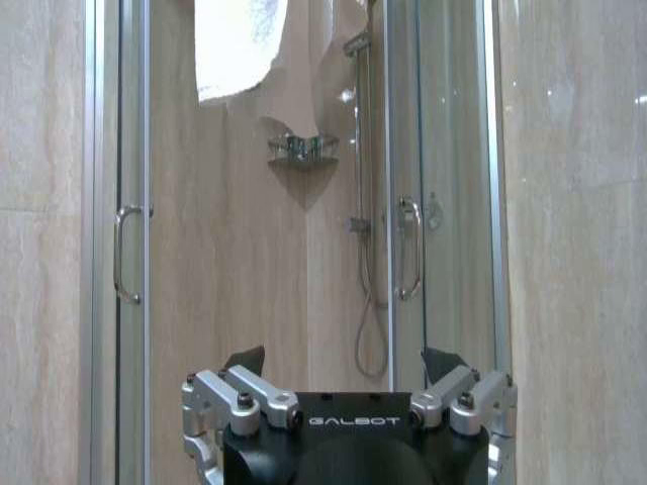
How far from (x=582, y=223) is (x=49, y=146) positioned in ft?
4.806

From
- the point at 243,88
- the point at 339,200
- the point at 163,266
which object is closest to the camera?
the point at 243,88

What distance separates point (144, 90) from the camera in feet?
2.321

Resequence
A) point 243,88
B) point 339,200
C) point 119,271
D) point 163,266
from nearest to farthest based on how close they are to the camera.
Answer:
point 243,88, point 119,271, point 163,266, point 339,200

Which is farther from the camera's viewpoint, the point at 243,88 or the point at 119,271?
the point at 119,271

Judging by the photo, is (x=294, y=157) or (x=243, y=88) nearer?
(x=243, y=88)

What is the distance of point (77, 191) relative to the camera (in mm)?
1001

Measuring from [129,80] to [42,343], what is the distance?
64.1 centimetres

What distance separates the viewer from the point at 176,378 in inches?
45.80

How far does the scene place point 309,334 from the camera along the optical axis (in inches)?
58.92

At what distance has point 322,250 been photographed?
4.822 ft

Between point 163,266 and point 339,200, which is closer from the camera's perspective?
point 163,266

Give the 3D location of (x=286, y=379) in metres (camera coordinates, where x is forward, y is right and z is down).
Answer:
(1.455, -0.177, 0.425)

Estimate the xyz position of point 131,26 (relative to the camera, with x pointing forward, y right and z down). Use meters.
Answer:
(0.732, -0.436, -0.377)

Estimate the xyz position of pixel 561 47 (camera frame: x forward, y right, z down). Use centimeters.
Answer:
(81.7, 58.7, -38.1)

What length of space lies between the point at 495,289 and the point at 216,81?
32.40 inches

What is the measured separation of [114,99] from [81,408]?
71.2cm

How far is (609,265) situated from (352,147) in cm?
88.6

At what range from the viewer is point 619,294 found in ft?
2.492

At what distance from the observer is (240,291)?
134.5 centimetres

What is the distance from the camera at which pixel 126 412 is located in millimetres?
711

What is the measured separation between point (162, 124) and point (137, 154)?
1.431 feet

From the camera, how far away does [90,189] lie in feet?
3.287
